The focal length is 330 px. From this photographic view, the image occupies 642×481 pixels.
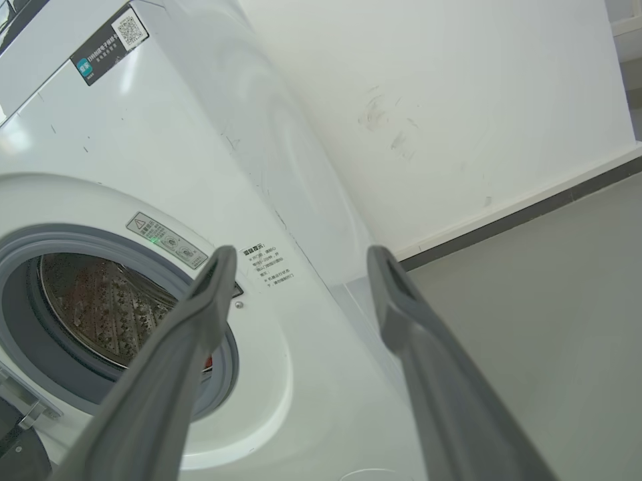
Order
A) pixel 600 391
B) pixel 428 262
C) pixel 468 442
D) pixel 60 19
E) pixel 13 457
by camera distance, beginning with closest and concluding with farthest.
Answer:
pixel 468 442 < pixel 60 19 < pixel 13 457 < pixel 600 391 < pixel 428 262

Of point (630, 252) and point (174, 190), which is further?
point (630, 252)

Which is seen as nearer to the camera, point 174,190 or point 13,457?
point 174,190

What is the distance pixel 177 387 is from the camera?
0.220ft

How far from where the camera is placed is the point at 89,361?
0.523 metres

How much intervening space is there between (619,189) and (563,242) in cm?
22.1

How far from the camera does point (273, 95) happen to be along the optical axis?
51.0cm

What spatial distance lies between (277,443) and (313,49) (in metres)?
0.807

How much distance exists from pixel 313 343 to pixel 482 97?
755 millimetres

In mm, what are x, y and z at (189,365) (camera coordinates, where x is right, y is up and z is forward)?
(-30, -28, 73)

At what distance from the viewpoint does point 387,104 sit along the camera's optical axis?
2.721 ft

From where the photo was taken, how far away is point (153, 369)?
2.63 inches

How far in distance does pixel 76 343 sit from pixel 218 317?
0.603m

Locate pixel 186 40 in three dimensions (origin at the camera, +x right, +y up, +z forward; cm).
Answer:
(-11.7, 17.5, 27.5)

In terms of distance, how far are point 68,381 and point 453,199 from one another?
94.1cm

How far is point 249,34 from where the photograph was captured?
1.844 feet

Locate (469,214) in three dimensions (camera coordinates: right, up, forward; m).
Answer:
(0.413, 0.075, 0.950)

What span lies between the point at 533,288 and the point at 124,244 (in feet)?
2.643

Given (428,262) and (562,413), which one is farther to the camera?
(428,262)

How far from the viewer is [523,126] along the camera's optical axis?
835 mm

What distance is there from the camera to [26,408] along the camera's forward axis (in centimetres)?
46.6

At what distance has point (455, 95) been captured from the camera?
2.664ft

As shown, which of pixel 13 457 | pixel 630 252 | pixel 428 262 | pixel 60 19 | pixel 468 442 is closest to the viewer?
pixel 468 442
